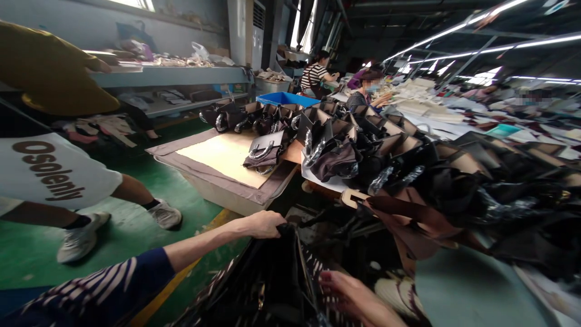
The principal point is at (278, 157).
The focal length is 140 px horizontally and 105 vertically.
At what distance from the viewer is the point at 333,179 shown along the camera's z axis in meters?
0.493

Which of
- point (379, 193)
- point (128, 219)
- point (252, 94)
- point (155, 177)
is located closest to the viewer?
point (379, 193)

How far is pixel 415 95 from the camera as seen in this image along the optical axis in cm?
196.7

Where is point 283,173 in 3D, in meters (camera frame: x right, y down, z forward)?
(0.020, 0.091, 0.609)

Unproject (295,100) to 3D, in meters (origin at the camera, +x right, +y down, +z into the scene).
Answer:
(0.184, -0.877, 1.613)

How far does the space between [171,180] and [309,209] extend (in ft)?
3.977

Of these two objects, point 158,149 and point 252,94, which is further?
point 252,94

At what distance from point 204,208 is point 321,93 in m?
2.520

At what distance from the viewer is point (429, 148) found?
45.2cm

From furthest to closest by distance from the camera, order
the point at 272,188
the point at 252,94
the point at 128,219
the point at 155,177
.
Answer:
the point at 252,94 → the point at 155,177 → the point at 128,219 → the point at 272,188

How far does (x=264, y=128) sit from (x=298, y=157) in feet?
1.182

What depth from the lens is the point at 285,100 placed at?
62.55 inches

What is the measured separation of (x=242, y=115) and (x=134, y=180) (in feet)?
2.271

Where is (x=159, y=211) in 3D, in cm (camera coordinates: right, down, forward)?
(-72.8, 43.3, 85.5)

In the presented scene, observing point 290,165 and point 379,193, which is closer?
point 379,193

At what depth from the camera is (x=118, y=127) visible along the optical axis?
1.015 meters

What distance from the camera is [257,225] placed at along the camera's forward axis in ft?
0.840

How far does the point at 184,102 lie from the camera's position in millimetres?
1912

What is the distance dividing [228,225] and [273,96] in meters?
1.587

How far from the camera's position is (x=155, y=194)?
1100 mm

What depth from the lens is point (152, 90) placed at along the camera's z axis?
5.831 ft

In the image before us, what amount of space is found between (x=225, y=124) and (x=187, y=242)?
734mm
